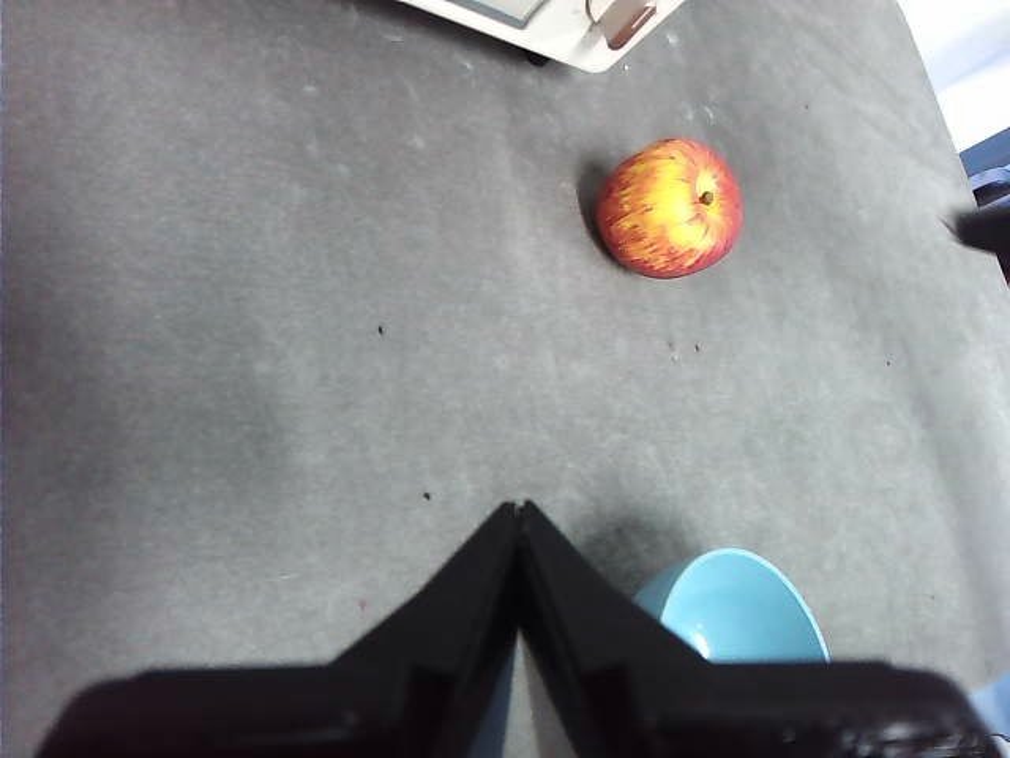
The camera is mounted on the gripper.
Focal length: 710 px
Q1. If the arm reached for the image centre instead of the blue bowl at (723, 600), which way would it need to shift to reach the blue bowl at (723, 600), left or right?
A1. right

Q2. Moving the blue bowl at (723, 600) away from the photo's centre by pulling: which side is the puller on, left or right?
A2. right

